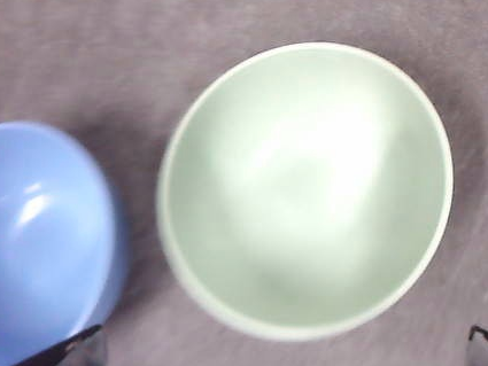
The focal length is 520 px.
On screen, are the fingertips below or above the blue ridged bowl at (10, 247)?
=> Below
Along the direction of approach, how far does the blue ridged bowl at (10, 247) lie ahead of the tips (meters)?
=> About 0.187 meters
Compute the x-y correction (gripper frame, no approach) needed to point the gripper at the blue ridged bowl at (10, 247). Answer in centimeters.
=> Left: 17.4 centimeters and down: 5.0 centimeters
